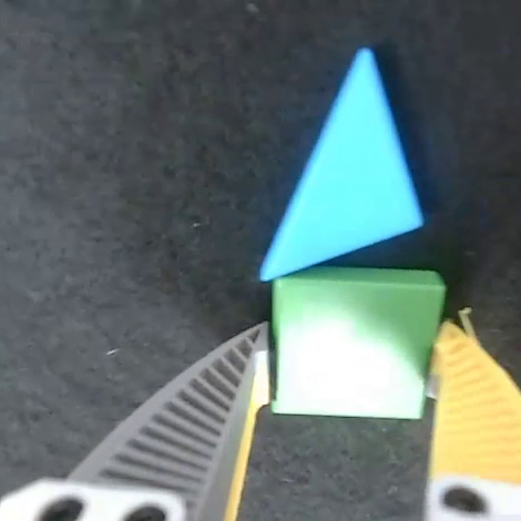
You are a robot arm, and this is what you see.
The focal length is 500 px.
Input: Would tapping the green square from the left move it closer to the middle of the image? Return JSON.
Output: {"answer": "no"}
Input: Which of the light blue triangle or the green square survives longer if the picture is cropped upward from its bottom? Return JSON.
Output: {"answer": "the light blue triangle"}
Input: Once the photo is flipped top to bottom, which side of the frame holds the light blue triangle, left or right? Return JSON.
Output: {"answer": "right"}
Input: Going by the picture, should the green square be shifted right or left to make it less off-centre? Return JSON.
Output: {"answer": "left"}
